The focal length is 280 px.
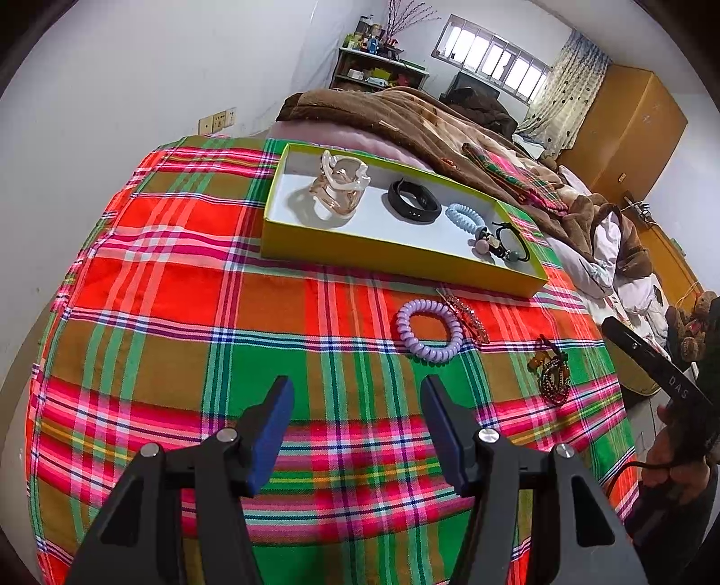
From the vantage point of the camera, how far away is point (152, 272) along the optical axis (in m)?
0.149

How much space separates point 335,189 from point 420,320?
123 mm

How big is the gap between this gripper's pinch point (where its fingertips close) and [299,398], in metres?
0.033

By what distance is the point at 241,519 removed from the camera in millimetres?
48

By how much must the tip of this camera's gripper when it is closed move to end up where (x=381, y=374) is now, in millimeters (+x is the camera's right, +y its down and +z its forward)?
(16, 4, 32)

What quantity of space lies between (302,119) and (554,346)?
545 millimetres

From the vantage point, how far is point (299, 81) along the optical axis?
130.3cm

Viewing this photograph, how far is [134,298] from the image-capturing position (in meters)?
0.135

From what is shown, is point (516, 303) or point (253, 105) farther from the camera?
point (253, 105)

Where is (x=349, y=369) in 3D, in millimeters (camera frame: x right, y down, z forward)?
(-4, 35, 159)

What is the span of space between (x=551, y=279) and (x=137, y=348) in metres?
0.442

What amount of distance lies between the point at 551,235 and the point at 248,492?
735mm

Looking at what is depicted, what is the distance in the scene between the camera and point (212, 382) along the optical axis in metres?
0.130

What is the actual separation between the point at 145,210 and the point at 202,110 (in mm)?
1006

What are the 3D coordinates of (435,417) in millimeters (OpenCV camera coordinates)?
(30, 40, 95)

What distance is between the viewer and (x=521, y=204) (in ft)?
1.952

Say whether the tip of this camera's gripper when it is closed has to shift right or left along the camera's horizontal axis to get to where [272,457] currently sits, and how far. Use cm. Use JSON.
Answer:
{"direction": "left", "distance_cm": 2.8}

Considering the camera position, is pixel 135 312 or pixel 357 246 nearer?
pixel 135 312

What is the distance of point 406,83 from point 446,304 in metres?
2.360

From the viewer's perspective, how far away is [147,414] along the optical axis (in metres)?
0.106

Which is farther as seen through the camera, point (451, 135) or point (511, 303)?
point (451, 135)

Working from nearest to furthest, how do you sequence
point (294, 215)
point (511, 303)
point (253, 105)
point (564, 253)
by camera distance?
1. point (294, 215)
2. point (511, 303)
3. point (564, 253)
4. point (253, 105)

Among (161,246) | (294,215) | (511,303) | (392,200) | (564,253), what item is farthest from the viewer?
(564,253)

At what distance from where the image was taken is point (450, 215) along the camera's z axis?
0.984 feet

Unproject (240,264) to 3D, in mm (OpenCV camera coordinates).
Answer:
(-79, -31, 177)

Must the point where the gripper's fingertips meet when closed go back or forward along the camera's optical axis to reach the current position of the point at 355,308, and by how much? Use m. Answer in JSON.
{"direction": "forward", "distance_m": 0.056}

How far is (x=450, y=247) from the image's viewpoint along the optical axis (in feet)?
0.860
